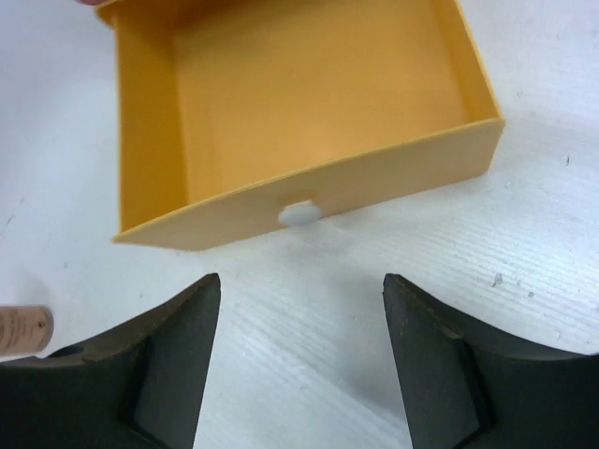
Question: How far do you reckon the spot at (275, 210) is from the spot at (429, 372)? (in centimetres) Roughly is fine.
Answer: 11

Question: Looking at this photo, what's the depth of the spot at (506, 359)? (in centimetres) Roughly is fine.
Answer: 6

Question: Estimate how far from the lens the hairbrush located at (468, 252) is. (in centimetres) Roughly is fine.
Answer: Not in the image

Question: camera to the open yellow drawer located at (309, 104) distance pls
(in centimetres) Roughly is fine.
Answer: 24

